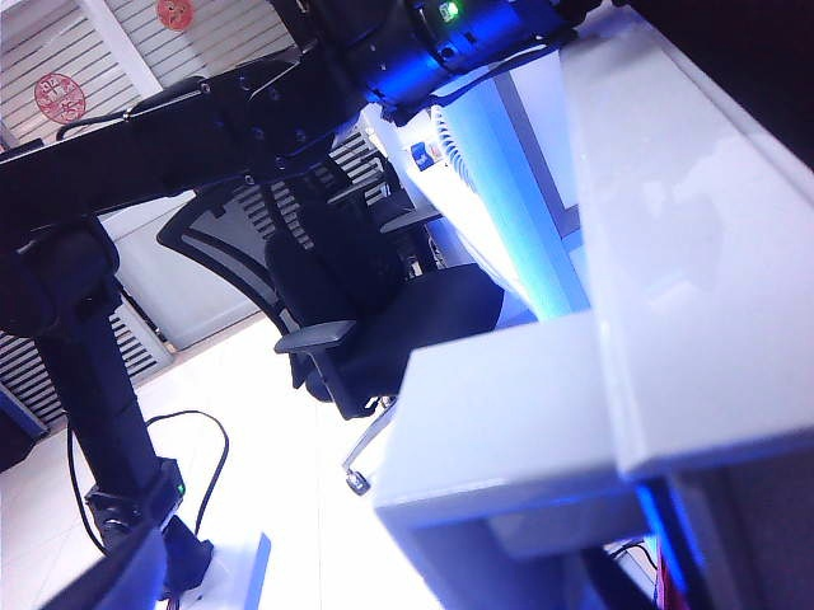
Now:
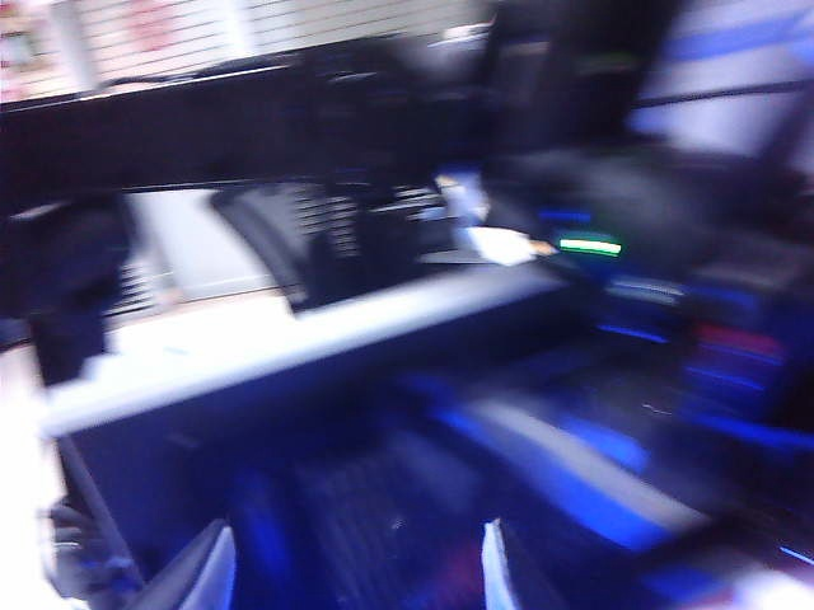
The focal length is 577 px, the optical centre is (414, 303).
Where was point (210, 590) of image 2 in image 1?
on the gripper
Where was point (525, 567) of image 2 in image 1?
on the gripper
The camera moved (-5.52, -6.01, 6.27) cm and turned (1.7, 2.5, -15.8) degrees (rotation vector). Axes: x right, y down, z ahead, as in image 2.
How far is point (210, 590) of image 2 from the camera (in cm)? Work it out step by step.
Same point in image 1: it moves with the camera, so can't triangulate
Estimated depth ~ 9.1 cm
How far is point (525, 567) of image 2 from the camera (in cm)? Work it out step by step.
Same point in image 1: it moves with the camera, so can't triangulate
Estimated depth ~ 8.9 cm
